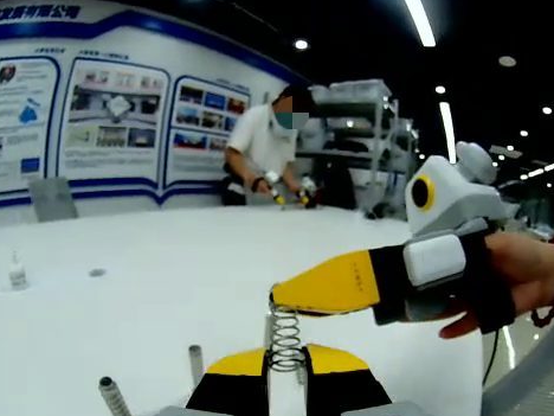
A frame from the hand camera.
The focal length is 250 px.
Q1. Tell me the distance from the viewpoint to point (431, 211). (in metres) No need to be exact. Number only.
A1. 0.16

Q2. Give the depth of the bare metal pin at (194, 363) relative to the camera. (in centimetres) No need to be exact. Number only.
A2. 17

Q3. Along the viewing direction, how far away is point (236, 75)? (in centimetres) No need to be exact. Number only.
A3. 254

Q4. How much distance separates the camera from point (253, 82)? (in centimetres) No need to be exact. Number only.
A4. 275

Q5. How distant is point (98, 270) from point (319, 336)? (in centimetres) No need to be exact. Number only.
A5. 42

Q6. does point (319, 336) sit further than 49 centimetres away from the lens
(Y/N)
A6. N

